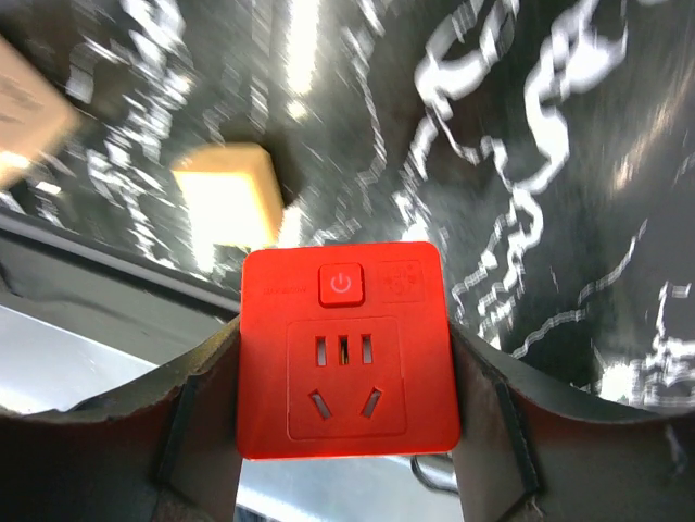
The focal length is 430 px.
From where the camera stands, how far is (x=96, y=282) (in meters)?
0.351

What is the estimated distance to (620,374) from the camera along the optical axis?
0.805 feet

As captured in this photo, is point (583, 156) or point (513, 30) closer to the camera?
point (513, 30)

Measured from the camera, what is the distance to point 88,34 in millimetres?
193

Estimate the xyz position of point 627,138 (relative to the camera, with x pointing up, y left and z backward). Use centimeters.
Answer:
(4.7, -10.3, -15.7)

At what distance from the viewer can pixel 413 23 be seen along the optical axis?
0.498 feet

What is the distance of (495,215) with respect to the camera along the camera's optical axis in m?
0.197

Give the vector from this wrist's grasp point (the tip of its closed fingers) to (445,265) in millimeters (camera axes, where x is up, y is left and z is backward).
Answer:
(19, -52, -79)

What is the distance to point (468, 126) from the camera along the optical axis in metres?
0.172

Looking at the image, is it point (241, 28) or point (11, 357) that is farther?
point (11, 357)

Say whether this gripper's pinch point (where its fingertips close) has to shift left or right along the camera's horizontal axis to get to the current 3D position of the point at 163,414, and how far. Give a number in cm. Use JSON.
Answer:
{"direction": "left", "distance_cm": 3.0}

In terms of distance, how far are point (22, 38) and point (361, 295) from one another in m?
0.220

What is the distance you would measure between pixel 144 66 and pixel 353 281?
0.514 ft

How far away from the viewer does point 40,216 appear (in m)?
0.310

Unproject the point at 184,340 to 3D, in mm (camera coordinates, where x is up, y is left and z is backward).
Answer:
(-66, 147, -372)

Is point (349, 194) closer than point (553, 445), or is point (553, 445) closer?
point (553, 445)

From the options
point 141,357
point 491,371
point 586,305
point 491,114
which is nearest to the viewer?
point 491,371

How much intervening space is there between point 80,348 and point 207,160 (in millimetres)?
371

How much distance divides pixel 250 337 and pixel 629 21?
15.3 cm

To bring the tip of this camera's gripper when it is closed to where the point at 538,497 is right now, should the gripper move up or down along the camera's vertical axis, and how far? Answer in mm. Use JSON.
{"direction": "down", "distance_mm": 18}

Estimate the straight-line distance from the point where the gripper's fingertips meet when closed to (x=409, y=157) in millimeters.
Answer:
83

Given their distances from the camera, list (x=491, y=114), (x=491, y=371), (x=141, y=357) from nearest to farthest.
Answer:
(x=491, y=371) → (x=491, y=114) → (x=141, y=357)

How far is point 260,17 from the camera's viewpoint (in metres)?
0.166

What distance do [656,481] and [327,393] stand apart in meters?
0.079

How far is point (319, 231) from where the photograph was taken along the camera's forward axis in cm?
23.7

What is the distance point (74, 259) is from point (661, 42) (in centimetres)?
38.8

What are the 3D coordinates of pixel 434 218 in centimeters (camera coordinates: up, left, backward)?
(2.3, -4.1, -20.8)
